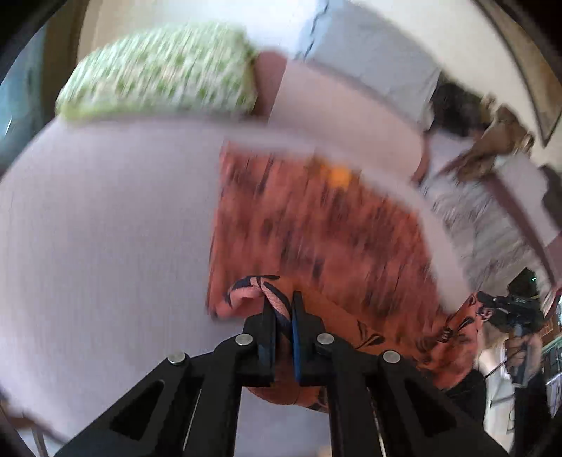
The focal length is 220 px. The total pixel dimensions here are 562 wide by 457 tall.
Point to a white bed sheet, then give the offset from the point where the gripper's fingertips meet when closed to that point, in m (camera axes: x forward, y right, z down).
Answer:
(105, 229), offset (0.071, -0.215, -0.049)

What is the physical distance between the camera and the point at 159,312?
0.593 ft

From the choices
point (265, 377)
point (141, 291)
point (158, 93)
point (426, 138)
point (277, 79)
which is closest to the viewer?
point (265, 377)

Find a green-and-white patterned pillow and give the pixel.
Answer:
[162, 70]

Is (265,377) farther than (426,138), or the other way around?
(426,138)

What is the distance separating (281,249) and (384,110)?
0.672 m

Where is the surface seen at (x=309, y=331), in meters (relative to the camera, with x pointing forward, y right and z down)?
(0.086, 0.012, 0.039)

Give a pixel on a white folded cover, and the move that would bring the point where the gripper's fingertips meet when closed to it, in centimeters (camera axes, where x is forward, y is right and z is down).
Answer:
[351,116], offset (44.2, 22.3, -42.3)

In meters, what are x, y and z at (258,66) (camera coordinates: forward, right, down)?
(0.465, -0.064, -0.495)

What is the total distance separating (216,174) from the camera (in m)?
0.325

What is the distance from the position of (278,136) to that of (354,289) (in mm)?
417

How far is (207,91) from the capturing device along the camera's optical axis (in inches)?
14.30

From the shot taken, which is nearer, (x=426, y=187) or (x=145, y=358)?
(x=145, y=358)

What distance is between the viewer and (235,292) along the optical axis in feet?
0.433

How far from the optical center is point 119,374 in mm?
128

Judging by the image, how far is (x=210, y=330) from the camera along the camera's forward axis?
191 millimetres

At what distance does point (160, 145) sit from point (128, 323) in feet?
1.005

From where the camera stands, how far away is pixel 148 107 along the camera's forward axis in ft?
1.094

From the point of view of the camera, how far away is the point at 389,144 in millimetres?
636

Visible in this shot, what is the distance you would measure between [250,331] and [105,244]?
222 mm
